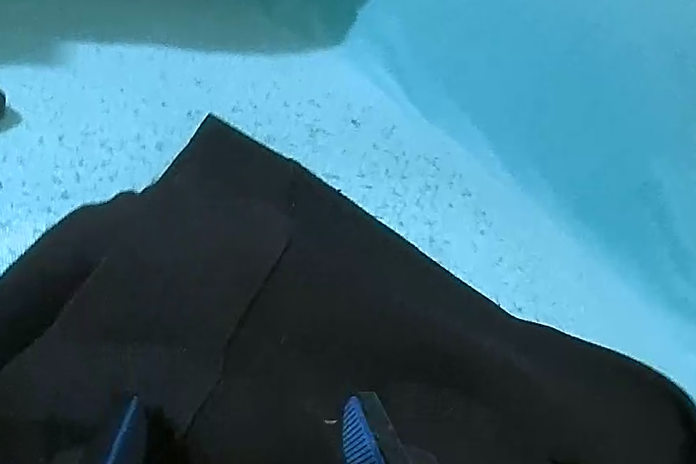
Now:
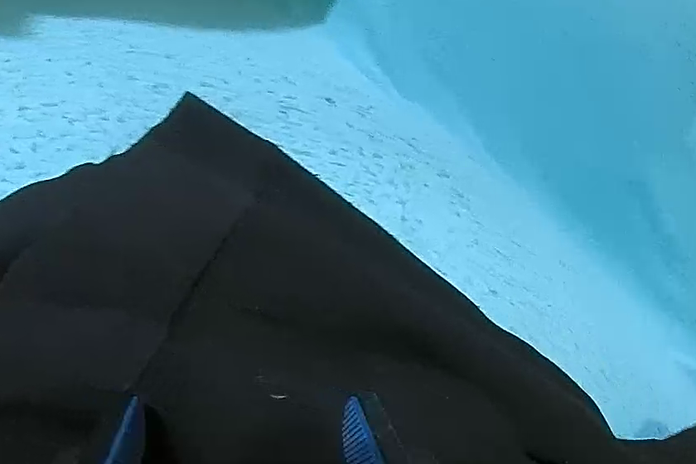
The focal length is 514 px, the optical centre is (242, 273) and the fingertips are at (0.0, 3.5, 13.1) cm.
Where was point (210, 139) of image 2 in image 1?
[243, 164]
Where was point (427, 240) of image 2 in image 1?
[455, 260]
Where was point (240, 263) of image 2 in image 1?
[284, 290]
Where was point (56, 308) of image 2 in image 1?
[112, 339]
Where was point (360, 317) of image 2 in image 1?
[399, 340]
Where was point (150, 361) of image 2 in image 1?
[212, 390]
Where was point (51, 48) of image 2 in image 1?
[84, 75]
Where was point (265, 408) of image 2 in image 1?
[303, 428]
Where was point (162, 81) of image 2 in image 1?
[195, 107]
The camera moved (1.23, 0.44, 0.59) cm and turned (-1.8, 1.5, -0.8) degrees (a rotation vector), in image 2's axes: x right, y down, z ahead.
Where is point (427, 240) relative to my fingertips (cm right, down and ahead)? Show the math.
Match in image 1: (455, 260)
Lens distortion: too large to triangulate
Depth by eye ≈ 31.5 cm
Right of the camera ≈ 11.9 cm
Down from the camera ≈ -2.1 cm
Offset = (right, down, depth) - fingertips = (11.9, -2.1, 31.5) - (0.0, 3.5, 13.1) = (11.9, -5.6, 18.4) cm
Is that point where the fingertips would close? no
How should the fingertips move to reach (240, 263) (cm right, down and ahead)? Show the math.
Match in image 1: (284, 290)
Lens distortion: small
Corrected for the turn = (284, 290) rotated by (1.8, -1.5, 0.8) degrees = (270, 274)
Disparity in x = 270 - 240 = 30 px
Pixels from centre = 270 - 242 = 28 px
Depth = (focal length × move right - pixels from centre × move ahead) / disparity = (514 × 1.23 - 28 × 0.59) / 30 = (632.22 - 16.52) / 30 = 615.7 / 30 = 20.5 cm
Right of the camera = (x - centre x) × depth / focal length = (240 - 242) × 20.5 / 514 = -0.1 cm
Down from the camera = (y - centre y) × depth / focal length = (263 - 273) × 20.5 / 514 = -0.4 cm
Offset = (right, down, depth) - fingertips = (-0.1, -0.4, 20.5) - (0.0, 3.5, 13.1) = (-0.1, -3.9, 7.4) cm
Is that point where the fingertips would close? no
